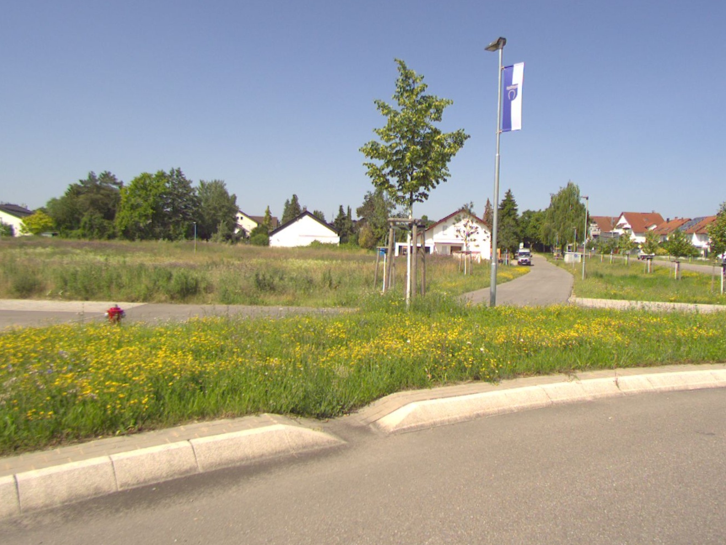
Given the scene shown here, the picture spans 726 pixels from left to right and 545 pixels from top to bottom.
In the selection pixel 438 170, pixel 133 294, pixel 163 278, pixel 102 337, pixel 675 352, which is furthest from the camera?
pixel 163 278

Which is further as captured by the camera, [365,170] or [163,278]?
[163,278]

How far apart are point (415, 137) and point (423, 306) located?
293cm

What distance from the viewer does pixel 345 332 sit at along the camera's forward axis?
733cm

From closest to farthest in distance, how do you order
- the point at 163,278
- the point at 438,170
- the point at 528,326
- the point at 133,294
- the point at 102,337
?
1. the point at 102,337
2. the point at 528,326
3. the point at 438,170
4. the point at 133,294
5. the point at 163,278

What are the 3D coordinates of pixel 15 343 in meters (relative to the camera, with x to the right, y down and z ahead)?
(-3.40, 0.67, 5.43)

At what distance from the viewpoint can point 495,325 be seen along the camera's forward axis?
8.25m

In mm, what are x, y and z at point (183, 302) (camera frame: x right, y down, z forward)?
(-5732, 901, 17610)

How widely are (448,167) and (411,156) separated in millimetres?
744

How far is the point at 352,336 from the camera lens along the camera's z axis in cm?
763

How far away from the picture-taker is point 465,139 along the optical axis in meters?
10.2

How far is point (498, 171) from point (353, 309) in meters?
5.63

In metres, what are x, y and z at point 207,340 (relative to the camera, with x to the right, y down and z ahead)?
(-1.75, 0.73, 6.20)

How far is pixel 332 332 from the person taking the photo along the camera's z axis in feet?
24.3

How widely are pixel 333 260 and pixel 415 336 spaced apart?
48773mm

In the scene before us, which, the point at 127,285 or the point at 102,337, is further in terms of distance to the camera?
the point at 127,285

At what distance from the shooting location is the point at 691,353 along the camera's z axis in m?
7.03

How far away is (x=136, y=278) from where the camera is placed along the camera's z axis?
20.3 m

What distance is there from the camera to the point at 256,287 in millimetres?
19002

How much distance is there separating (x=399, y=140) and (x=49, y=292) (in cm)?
1433

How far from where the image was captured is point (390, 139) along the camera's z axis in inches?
369

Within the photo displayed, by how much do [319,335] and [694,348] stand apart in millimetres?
4910

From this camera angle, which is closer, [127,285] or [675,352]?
[675,352]
